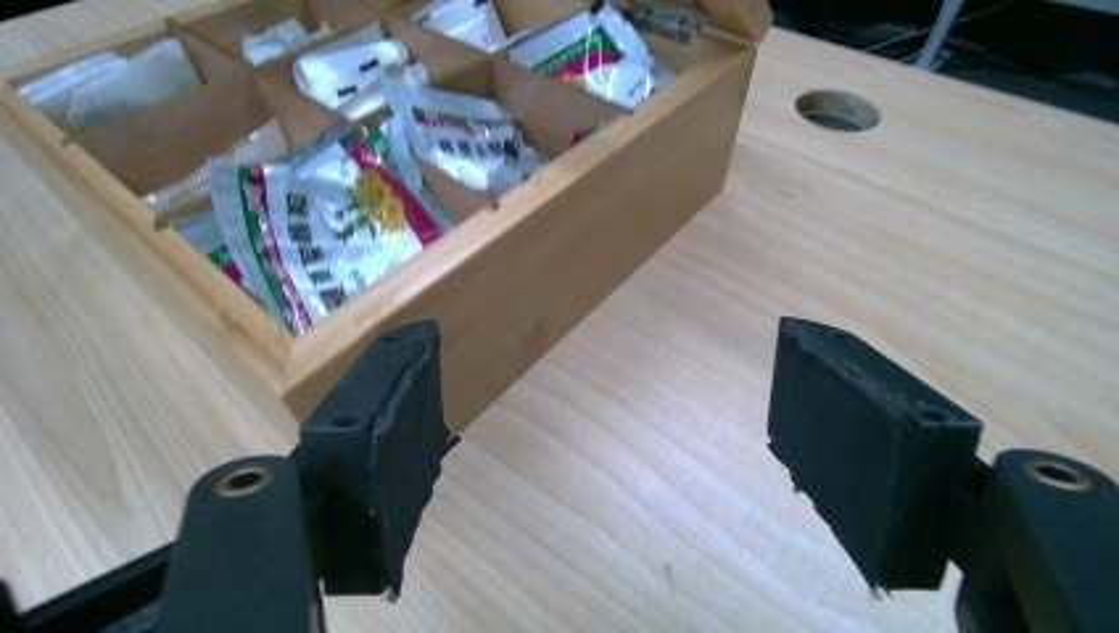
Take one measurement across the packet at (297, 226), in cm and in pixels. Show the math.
Real size ≈ 5.6 cm
Edges: (234, 259), (398, 174)
Size in the image = √((398 − 234)² + (259 − 174)²) = 185 px
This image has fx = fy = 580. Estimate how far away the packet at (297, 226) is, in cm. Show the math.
Depth = focal length × real size / size in the image = 580 × 5.6 / 185 = 17.6 cm
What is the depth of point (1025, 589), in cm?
5.3
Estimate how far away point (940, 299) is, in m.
0.246
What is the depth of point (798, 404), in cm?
8.8
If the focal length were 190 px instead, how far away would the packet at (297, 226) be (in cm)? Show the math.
Depth = focal length × real size / size in the image = 190 × 5.6 / 185 = 5.8 cm
